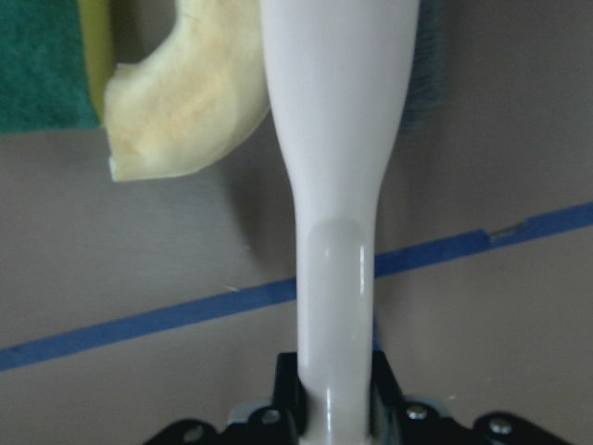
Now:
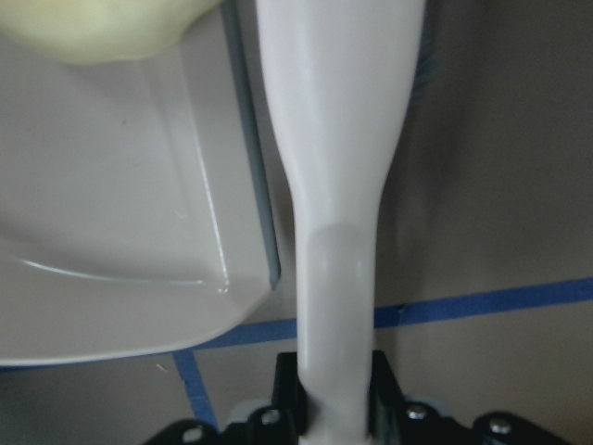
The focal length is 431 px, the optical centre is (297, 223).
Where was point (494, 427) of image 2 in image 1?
on the gripper
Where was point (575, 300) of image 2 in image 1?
[183, 326]
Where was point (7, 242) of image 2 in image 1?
out of view
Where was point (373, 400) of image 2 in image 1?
on the gripper
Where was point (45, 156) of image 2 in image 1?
out of view
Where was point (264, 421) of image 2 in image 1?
on the gripper
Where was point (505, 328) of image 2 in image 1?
[130, 357]
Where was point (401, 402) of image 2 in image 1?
on the gripper
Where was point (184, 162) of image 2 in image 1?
out of view
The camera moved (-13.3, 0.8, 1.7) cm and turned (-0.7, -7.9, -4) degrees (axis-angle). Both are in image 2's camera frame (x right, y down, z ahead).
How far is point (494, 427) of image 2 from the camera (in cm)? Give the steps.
In image 1: it moves with the camera, so can't triangulate
Estimated depth ≈ 10.4 cm
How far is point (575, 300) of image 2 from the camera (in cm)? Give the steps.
In image 1: (183, 326)
Lens distortion: small
Corrected for the turn = (183, 326) rotated by (0.7, 7.9, 4) degrees = (238, 312)
Disparity in x = 238 − 575 = -337 px
Pixels from centre = 238 − 297 = -59 px
Depth = (focal length × move right − pixels from centre × move ahead) ÷ disparity = (431 × (-13.3) − (-59) × 1.7) ÷ (-337) = (-5732.3 − (-100.3)) ÷ (-337) = -5632 ÷ (-337) = 16.7 cm
